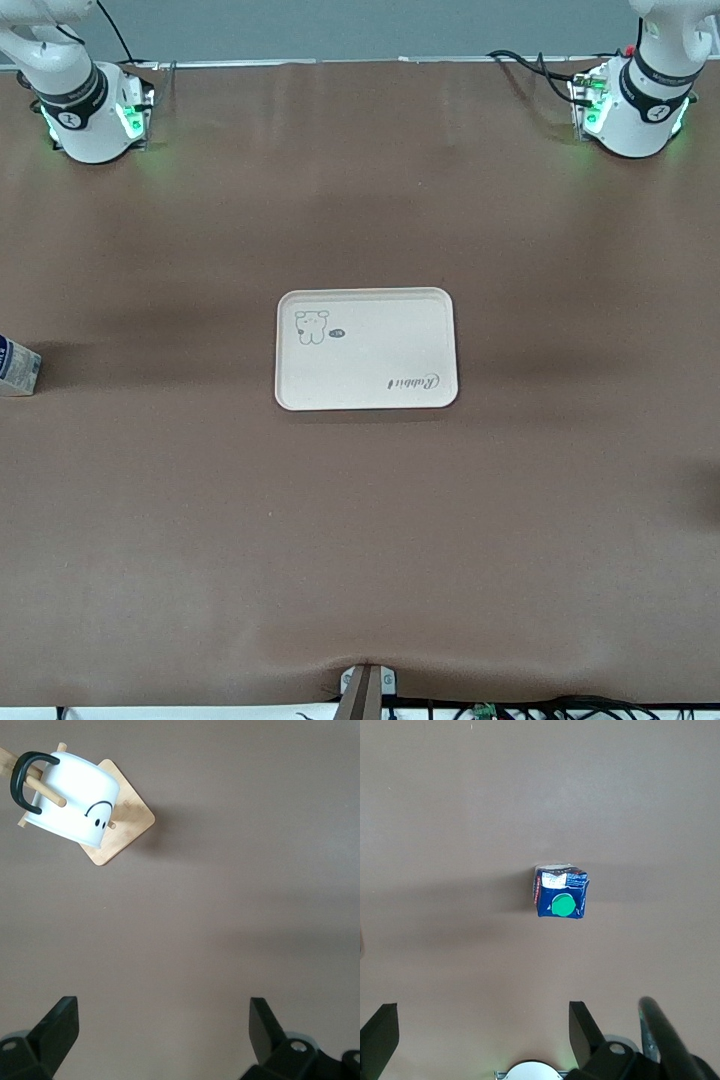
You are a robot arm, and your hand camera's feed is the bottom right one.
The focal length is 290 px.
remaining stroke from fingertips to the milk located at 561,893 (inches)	11.2
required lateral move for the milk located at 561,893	right
